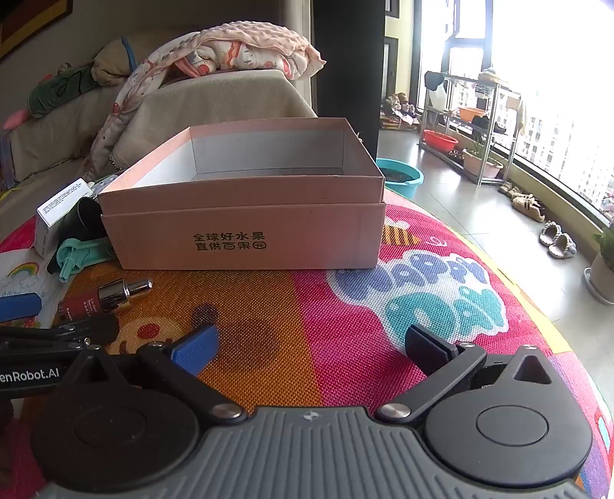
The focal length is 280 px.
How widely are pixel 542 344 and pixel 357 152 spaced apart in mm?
218

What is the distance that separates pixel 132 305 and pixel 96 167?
18.25 inches

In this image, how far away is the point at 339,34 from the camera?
2.359 feet

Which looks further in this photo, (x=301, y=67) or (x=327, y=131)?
(x=301, y=67)

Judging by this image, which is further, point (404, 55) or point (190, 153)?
point (404, 55)

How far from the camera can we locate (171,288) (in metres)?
0.185

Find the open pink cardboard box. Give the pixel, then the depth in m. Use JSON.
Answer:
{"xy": [246, 238], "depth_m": 0.181}

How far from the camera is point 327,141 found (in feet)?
1.071

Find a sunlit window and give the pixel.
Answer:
[557,96]

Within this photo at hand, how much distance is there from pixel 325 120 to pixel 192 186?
212 millimetres

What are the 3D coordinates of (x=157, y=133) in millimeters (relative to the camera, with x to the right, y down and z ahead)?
(-256, -209, 399)

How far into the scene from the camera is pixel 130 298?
163 mm

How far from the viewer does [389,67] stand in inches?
116.25

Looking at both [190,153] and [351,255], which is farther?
[190,153]

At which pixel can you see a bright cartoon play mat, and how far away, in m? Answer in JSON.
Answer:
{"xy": [358, 310], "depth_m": 0.171}

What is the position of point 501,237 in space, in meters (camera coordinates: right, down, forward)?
(1.002, -0.111, 1.260)

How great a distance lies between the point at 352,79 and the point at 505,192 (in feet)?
4.905

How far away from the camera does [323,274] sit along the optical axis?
0.197 meters

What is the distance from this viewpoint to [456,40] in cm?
195.4

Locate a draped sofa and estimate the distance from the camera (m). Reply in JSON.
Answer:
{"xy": [215, 96], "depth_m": 0.386}

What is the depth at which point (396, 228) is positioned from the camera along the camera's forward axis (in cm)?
24.5
